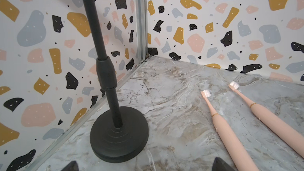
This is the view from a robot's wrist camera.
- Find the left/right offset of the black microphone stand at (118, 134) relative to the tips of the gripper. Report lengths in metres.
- Best guess: 0.046 metres left.
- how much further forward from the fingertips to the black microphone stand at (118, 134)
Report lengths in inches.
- Something like 4.8 inches.
